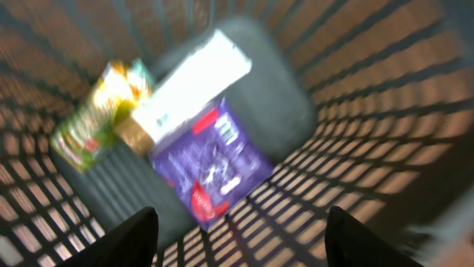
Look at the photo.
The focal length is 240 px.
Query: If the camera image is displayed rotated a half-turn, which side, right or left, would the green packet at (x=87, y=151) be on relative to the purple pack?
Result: right
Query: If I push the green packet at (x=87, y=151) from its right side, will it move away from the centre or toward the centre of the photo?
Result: away from the centre
